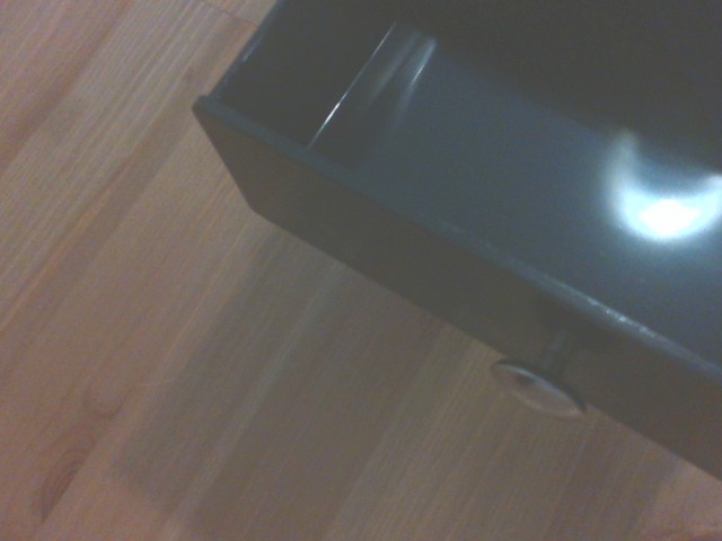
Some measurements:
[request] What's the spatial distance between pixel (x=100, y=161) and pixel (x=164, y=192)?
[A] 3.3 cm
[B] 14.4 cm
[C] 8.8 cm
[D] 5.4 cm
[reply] A
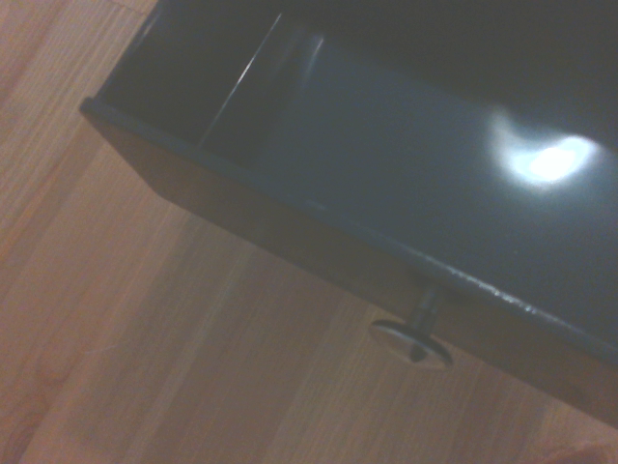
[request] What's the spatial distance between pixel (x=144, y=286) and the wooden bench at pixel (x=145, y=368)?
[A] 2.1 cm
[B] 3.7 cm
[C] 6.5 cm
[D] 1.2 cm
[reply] B
